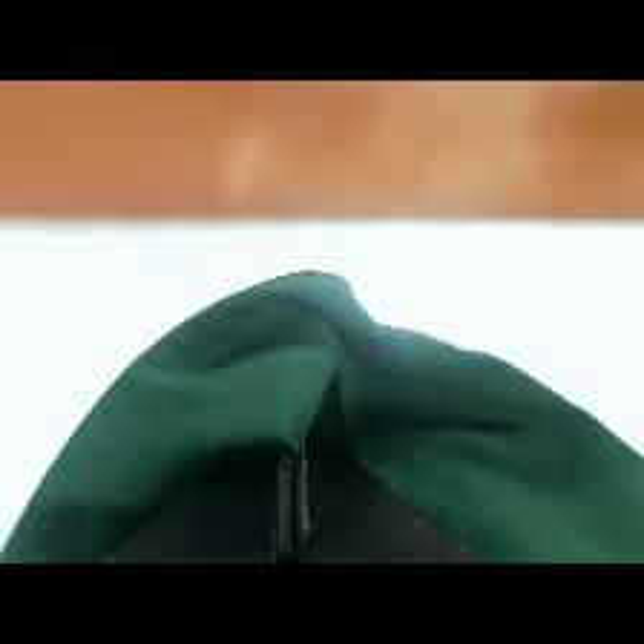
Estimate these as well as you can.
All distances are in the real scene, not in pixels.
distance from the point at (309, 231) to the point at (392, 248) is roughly 9 centimeters
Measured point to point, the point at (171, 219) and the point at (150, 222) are 2 centimeters apart.
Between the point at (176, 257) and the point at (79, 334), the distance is 13 centimeters.
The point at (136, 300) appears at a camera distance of 65 centimeters.
